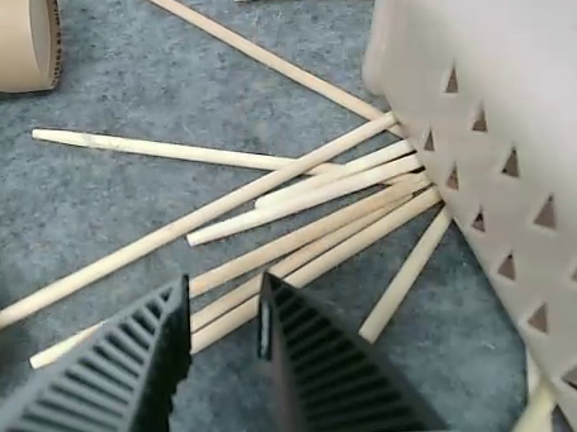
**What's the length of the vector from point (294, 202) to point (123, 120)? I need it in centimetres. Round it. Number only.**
8

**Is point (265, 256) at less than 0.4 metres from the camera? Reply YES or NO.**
YES

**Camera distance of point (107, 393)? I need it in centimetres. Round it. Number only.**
9

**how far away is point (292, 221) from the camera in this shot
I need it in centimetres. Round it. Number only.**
21

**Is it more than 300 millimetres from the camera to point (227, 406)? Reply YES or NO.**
NO

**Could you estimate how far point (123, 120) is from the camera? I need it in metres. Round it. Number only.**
0.23

